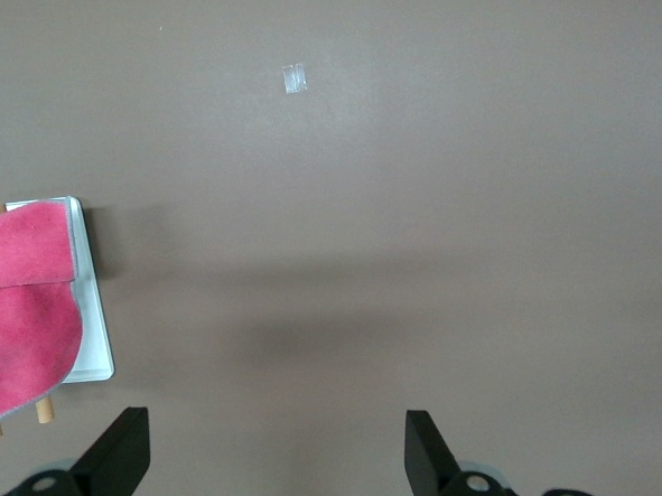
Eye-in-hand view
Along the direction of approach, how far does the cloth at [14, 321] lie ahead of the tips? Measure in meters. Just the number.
0.272
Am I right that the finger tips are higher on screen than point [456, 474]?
yes
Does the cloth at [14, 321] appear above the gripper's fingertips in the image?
yes
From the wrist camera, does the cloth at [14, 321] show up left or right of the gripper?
left
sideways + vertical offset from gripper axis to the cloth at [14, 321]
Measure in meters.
0.289 left, 0.032 down
